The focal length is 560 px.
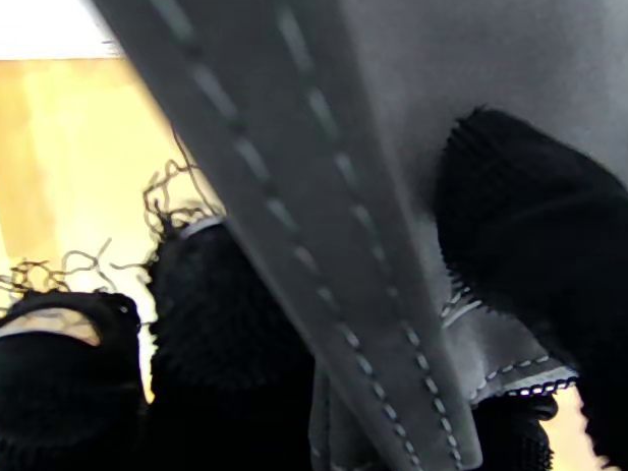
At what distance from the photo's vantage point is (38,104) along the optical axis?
1.575ft

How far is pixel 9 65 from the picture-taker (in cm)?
47.3

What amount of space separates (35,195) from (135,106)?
125mm

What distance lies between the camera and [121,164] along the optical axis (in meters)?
0.51

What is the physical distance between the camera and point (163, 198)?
0.52 m

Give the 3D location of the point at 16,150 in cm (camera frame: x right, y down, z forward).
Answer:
(-24.7, -7.1, 46.5)

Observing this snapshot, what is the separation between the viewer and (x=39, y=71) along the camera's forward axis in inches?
19.11

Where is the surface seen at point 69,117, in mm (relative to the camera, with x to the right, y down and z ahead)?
(-214, -103, 492)

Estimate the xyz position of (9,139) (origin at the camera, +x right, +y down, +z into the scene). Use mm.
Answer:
(-252, -79, 464)

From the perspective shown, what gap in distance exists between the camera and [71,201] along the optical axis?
0.48m

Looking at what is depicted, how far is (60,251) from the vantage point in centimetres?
46.9

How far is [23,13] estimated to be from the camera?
14.42 inches

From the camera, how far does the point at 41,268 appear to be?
45.9 centimetres
